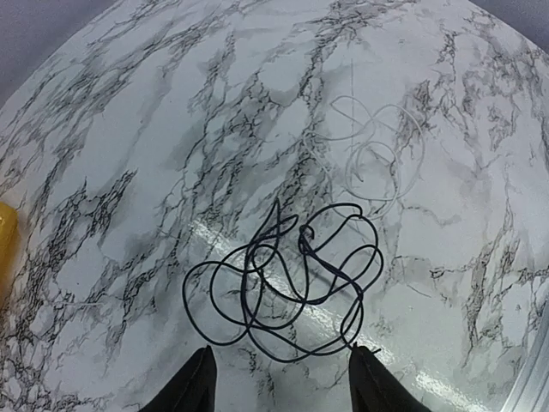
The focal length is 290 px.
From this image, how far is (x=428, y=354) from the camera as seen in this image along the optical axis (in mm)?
178

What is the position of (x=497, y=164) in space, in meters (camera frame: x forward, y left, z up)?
(0.228, -0.216, 0.047)

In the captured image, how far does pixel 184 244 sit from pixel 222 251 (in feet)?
0.099

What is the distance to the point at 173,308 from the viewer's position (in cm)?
19.3

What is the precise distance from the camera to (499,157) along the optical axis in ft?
0.758

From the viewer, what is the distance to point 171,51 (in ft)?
0.928

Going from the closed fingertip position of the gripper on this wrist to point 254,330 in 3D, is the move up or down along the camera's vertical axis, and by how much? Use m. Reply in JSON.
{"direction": "down", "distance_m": 0.029}

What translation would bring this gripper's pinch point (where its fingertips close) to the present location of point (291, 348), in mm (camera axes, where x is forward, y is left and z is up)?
(91, -7, -41)

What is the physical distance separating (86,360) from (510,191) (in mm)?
408

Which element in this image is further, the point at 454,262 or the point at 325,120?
the point at 325,120

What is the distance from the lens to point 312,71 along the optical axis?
0.866 ft

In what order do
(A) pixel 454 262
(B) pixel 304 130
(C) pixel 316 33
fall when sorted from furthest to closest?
(C) pixel 316 33 > (B) pixel 304 130 > (A) pixel 454 262

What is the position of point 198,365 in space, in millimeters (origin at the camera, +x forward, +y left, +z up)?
(78, 25, -47)

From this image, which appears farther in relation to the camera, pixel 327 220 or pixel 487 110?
pixel 487 110

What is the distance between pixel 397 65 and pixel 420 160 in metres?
0.120

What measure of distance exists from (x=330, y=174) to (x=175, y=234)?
13.0cm

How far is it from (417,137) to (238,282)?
19.7 centimetres

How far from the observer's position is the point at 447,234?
207 millimetres

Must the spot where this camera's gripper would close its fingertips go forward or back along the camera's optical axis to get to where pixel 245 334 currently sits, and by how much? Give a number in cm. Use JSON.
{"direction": "forward", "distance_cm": 9.4}

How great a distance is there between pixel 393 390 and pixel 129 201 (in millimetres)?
231

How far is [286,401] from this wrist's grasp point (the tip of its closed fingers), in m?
0.110

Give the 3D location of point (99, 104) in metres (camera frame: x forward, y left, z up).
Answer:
(0.262, 0.199, 0.118)

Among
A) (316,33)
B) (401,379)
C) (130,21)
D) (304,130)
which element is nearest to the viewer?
(401,379)

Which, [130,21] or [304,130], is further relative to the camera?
[130,21]

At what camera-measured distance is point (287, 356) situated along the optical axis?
18.2 cm

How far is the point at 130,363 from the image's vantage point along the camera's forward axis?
0.179m

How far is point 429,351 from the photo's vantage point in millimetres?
178
